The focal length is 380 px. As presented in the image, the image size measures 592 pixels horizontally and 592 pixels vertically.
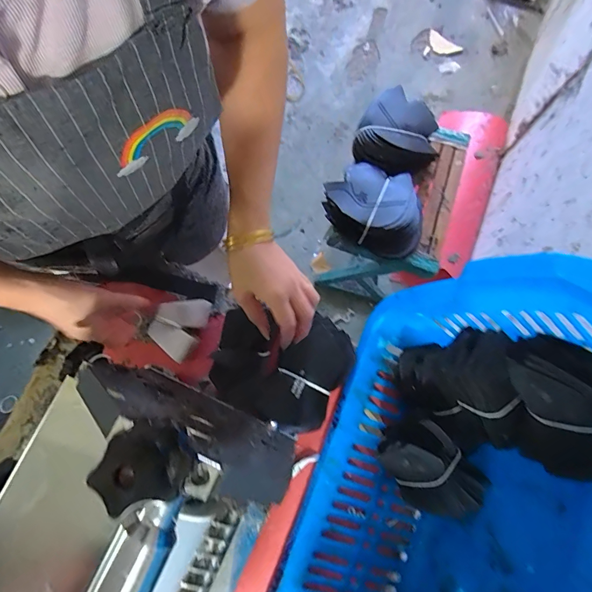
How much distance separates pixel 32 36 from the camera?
0.17 metres

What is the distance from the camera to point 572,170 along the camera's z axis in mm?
792

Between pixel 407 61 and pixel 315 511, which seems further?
pixel 407 61

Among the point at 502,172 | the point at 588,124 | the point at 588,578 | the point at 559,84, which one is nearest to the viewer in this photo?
the point at 588,578

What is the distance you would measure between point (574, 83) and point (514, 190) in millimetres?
281

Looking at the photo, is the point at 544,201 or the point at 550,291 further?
the point at 544,201

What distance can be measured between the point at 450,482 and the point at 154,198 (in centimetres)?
43.4

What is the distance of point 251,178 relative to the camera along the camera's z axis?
0.38 m

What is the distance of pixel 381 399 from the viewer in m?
0.49

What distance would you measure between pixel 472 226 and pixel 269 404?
0.99m

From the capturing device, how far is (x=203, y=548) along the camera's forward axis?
1.065ft

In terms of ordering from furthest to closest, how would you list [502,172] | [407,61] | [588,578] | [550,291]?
[407,61] → [502,172] → [588,578] → [550,291]

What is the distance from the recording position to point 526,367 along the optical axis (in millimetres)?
350

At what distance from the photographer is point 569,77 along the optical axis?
98.2 cm

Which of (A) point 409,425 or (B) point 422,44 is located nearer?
(A) point 409,425

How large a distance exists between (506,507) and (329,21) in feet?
5.82

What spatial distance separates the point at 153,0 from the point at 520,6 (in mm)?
1910

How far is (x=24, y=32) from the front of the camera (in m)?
0.17

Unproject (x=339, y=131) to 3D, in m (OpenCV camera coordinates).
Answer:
(0.164, -0.621, 1.416)

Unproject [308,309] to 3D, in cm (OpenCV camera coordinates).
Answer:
(1.4, 1.4, 41.2)

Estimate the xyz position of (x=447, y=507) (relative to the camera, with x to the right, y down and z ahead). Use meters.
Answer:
(0.175, 0.245, 0.434)

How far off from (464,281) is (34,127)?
357mm

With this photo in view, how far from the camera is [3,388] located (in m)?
1.24
